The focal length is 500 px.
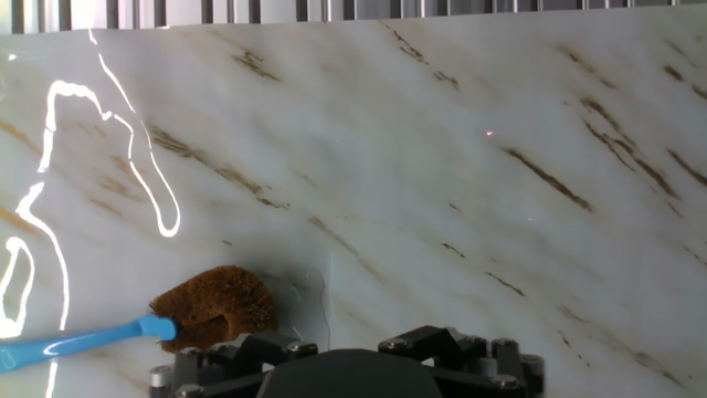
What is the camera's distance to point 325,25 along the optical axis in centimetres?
42.1

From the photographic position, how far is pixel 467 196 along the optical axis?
42.2 centimetres

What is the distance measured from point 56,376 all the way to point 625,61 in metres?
0.545

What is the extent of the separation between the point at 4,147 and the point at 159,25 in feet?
0.536

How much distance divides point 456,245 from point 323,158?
135mm

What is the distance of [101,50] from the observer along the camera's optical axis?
41.8 centimetres

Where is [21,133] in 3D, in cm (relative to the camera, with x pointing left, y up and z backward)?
(27.9, 5.1, -41.6)

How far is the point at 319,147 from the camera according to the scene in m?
0.421

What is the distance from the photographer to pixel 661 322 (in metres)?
0.423

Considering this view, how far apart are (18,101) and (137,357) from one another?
0.235 meters

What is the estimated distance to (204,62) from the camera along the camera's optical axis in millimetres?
419

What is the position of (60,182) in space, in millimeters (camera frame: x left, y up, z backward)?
(246, 10, -417)

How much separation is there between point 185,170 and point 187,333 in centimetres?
13.1

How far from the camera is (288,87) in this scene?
1.379 ft

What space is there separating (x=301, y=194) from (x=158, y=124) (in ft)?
0.433

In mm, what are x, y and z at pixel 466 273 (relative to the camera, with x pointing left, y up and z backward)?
(-93, -67, -421)

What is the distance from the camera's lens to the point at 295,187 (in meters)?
0.420

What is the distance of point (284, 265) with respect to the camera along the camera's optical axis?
42.0 centimetres
